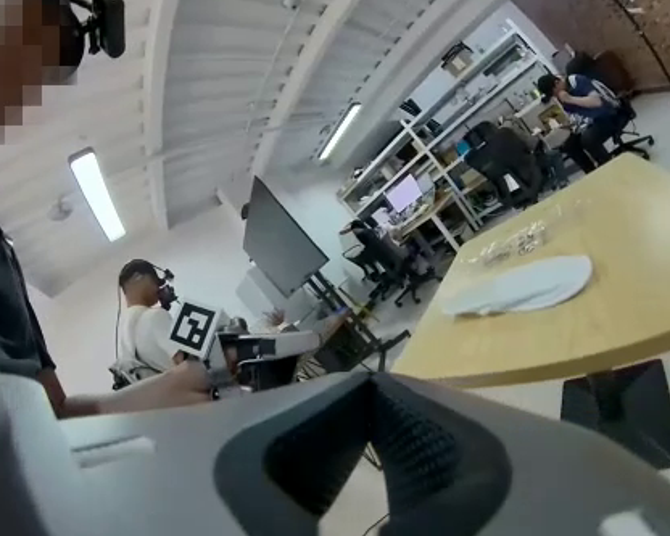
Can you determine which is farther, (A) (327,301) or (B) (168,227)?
(B) (168,227)

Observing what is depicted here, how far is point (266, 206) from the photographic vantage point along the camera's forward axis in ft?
5.161

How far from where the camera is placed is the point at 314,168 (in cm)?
458.4

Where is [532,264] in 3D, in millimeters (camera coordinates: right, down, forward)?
(349, -1, 348)

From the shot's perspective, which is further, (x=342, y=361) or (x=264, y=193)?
(x=342, y=361)

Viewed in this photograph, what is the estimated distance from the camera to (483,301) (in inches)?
15.34

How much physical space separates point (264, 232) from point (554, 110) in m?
3.542

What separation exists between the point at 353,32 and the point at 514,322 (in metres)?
3.324

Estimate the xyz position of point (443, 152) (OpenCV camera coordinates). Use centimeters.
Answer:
(161.0, -176.7, 319.7)

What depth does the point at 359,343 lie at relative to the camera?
241.1cm

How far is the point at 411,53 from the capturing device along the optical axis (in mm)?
2715

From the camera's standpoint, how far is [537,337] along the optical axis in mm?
253

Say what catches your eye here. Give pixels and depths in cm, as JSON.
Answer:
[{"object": "slippers", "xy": [519, 285], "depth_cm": 33.4}]

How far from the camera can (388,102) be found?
11.314ft

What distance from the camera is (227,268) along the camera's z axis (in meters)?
3.163

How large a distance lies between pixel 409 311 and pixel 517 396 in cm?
178.6

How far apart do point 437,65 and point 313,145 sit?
2551 millimetres
